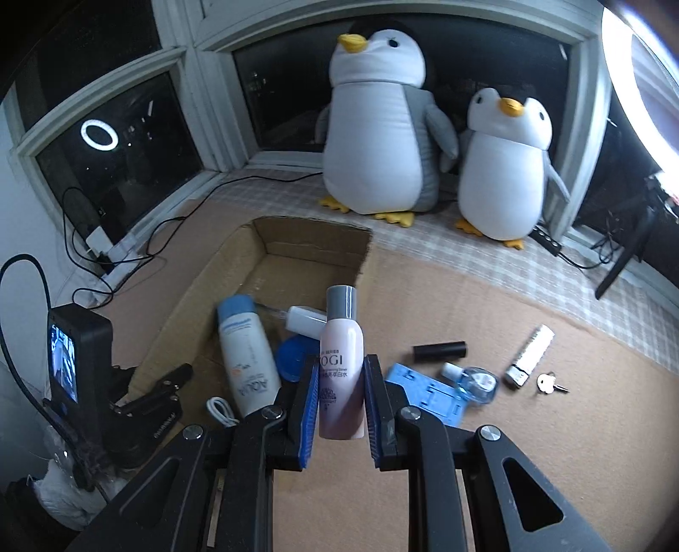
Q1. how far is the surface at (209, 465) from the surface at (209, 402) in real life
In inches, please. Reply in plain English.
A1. About 7.0 inches.

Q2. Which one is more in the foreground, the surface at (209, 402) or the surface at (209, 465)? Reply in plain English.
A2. The surface at (209, 465) is closer.

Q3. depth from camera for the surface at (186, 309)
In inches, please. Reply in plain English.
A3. Depth: 9.6 inches.

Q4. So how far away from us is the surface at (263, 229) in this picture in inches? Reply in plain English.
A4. 12.5 inches from the camera.

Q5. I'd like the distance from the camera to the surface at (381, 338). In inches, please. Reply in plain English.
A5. I'd say 10.1 inches.

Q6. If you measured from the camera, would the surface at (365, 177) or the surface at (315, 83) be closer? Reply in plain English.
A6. Should be the surface at (365, 177).

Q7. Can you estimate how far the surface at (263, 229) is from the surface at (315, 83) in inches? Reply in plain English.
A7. 12.9 inches

